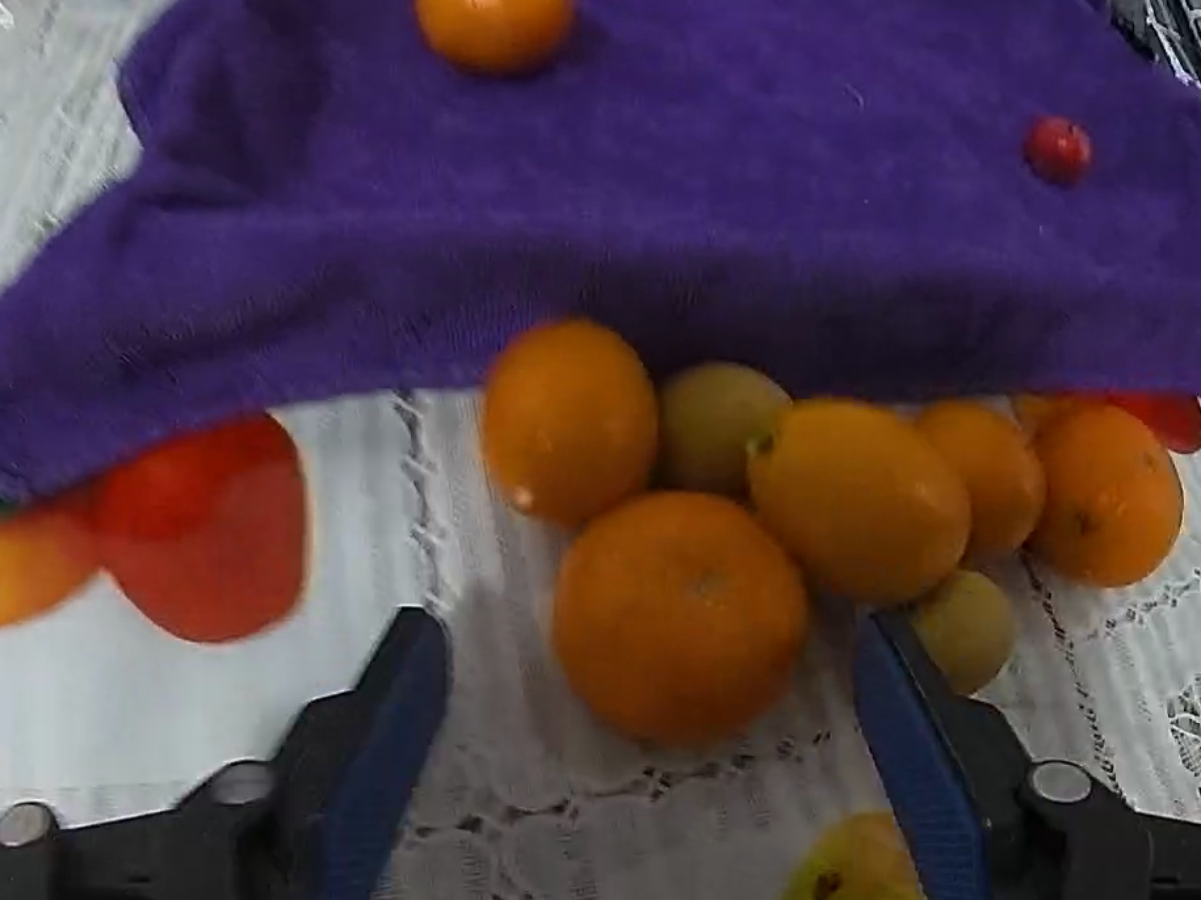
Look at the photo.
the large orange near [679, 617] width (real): 38 mm
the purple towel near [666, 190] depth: 197 mm
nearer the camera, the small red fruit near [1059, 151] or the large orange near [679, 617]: The large orange
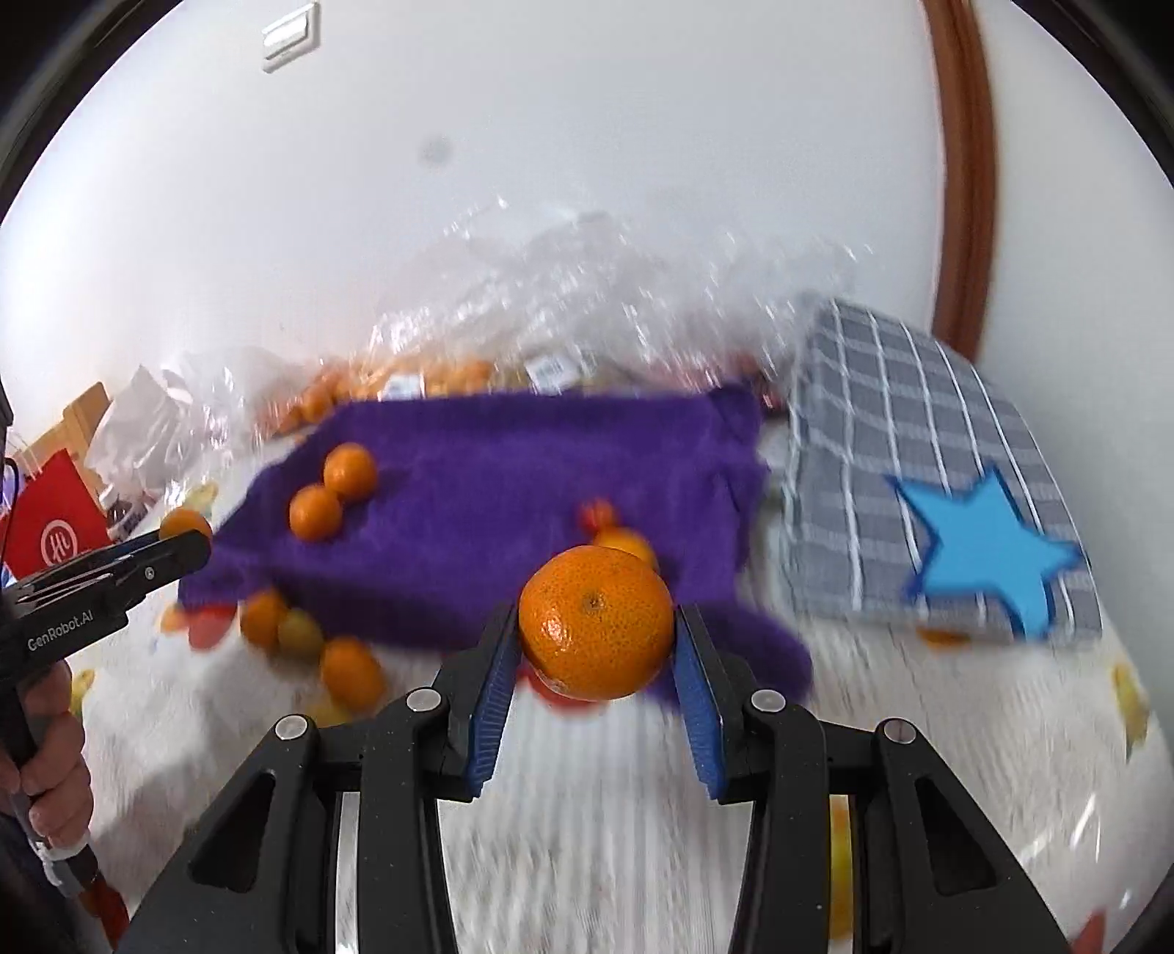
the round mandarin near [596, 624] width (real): 39 mm
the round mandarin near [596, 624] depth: 103 mm
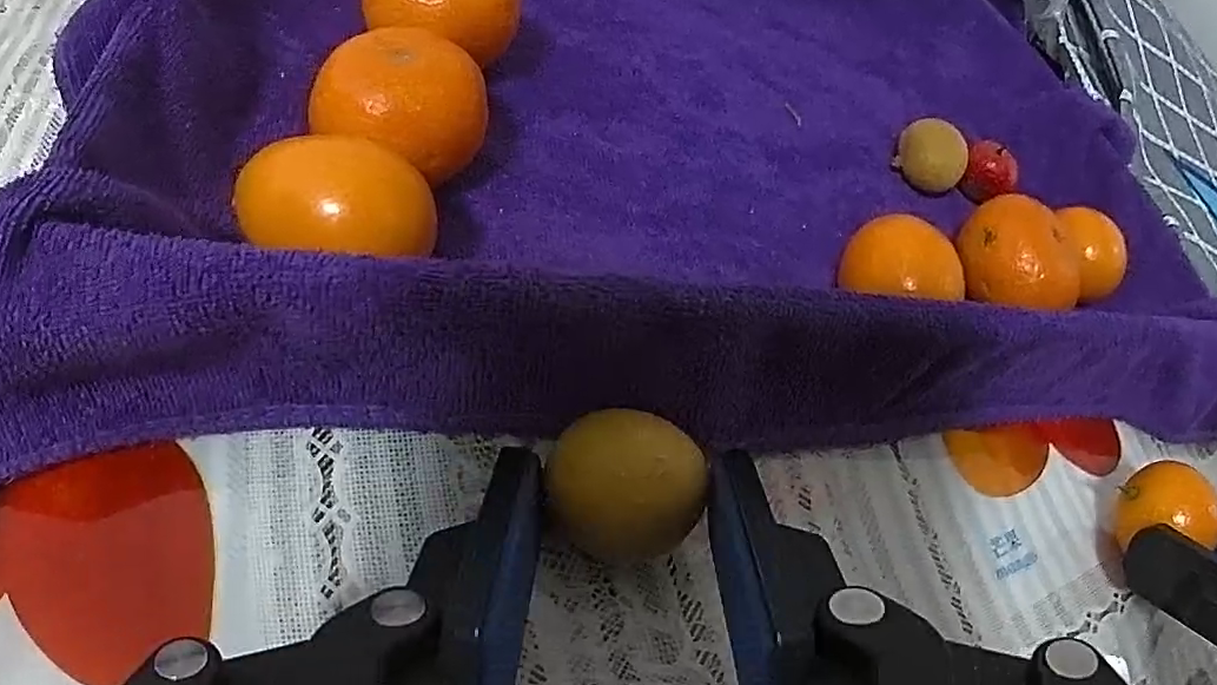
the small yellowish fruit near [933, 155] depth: 218 mm
